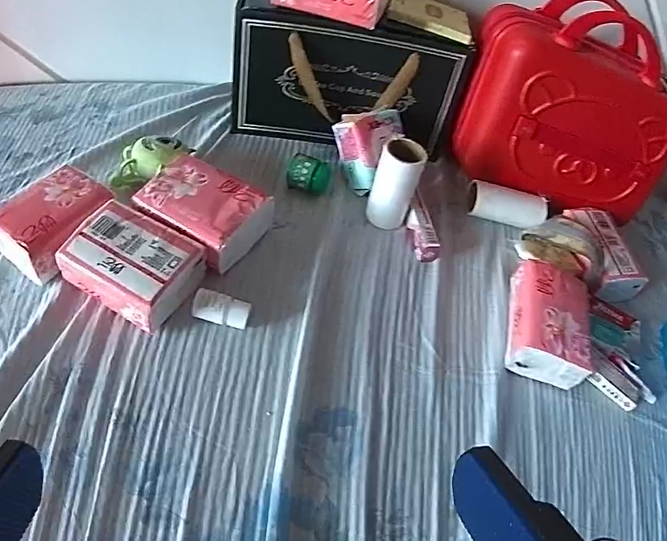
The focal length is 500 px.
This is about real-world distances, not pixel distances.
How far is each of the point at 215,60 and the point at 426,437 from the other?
23.04 inches

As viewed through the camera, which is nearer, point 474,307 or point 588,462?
point 588,462

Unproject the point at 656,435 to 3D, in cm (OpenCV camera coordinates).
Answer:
(39.1, 17.9, 46.9)

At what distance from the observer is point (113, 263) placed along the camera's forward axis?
1.343 feet

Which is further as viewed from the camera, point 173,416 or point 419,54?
point 419,54

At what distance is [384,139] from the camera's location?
1.850 feet

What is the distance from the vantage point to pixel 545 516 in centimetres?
8.2

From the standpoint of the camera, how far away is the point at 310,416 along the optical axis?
0.412m

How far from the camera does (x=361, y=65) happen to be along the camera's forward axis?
0.549 meters

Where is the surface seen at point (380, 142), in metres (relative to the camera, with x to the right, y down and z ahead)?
(0.057, -0.148, 0.562)

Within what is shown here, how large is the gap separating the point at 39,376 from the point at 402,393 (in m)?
0.332

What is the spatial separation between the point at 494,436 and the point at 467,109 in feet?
1.262

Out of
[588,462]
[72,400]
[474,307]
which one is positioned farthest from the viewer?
[474,307]

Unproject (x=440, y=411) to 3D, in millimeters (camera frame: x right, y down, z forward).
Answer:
(102, 128, 439)

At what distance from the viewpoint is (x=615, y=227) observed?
58.9 cm

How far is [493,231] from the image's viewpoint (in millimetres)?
603

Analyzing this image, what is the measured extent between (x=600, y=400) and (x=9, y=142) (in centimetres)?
81.1

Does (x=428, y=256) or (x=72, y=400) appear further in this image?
(x=428, y=256)

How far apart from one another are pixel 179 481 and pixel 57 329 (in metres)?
0.186

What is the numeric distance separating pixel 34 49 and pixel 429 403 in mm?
745

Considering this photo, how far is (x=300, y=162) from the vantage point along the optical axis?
554mm

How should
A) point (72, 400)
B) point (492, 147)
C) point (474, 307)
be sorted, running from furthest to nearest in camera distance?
point (492, 147), point (474, 307), point (72, 400)

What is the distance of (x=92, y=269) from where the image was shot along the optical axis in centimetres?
40.3
